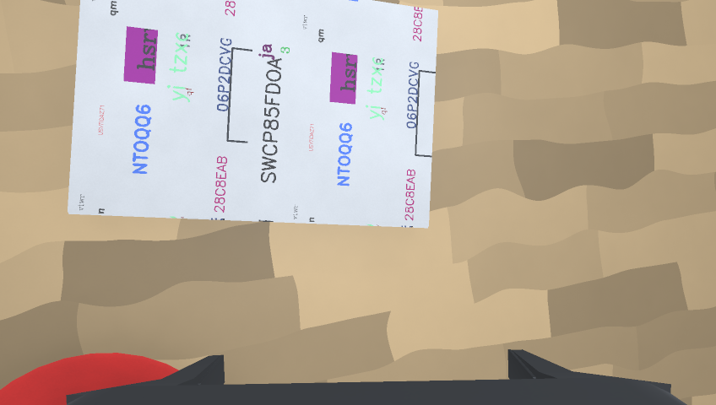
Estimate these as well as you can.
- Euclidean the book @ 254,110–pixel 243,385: 17.5 centimeters.
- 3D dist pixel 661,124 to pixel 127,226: 40.3 centimeters.
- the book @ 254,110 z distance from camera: 23.1 centimeters.
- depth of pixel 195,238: 24.7 centimeters.
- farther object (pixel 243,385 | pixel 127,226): Pixel 127,226.
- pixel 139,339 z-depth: 24.0 centimeters.
